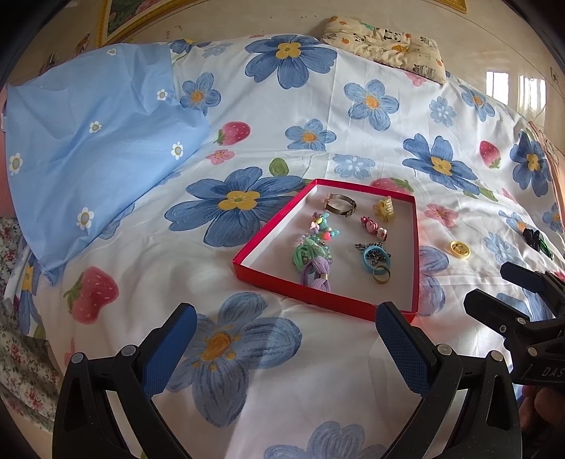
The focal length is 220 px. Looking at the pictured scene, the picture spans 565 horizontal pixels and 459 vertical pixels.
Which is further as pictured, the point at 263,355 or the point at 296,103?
the point at 296,103

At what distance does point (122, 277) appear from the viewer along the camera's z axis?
0.265 meters

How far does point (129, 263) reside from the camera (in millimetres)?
287

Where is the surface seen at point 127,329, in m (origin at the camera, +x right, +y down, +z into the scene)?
(-0.197, 0.111, 0.203)

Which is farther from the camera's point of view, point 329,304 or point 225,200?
point 225,200

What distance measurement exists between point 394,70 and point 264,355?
31.01 inches

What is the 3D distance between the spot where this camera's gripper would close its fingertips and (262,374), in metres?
0.076

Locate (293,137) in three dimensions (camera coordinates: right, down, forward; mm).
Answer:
(23, -304, 591)

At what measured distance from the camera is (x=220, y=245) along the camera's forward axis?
320 mm

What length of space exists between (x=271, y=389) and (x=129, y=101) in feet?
2.662

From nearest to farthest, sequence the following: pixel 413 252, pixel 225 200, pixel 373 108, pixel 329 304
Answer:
1. pixel 329 304
2. pixel 413 252
3. pixel 225 200
4. pixel 373 108

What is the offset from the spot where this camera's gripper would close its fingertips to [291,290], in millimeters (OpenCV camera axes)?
(7, 20, 108)

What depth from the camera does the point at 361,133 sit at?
0.574 m

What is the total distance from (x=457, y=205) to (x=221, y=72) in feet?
2.531

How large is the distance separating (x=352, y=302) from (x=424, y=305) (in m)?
0.090

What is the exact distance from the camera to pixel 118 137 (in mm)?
397

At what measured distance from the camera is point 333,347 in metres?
0.166

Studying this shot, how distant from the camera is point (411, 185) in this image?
0.451m

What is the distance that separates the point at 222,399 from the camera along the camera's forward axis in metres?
0.138

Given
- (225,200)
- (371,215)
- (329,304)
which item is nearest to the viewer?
(329,304)

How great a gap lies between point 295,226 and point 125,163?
0.421 meters

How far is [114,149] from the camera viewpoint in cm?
37.2

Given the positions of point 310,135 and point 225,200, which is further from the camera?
point 310,135

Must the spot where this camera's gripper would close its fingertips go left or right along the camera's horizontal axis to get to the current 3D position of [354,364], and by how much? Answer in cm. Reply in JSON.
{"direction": "right", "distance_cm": 5.6}

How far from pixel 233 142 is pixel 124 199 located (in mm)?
370

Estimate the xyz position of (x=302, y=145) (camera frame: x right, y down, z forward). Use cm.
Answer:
(4.8, -27.3, 58.0)

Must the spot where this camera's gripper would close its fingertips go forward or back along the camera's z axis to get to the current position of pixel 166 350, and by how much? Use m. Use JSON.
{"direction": "back", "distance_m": 0.061}
